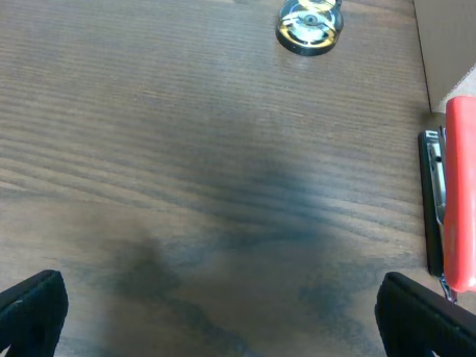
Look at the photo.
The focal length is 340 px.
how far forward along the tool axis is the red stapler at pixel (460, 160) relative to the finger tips About 7.9 centimetres
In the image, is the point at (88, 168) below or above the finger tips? Above
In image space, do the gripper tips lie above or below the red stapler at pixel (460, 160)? Below
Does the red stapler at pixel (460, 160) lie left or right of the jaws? Right
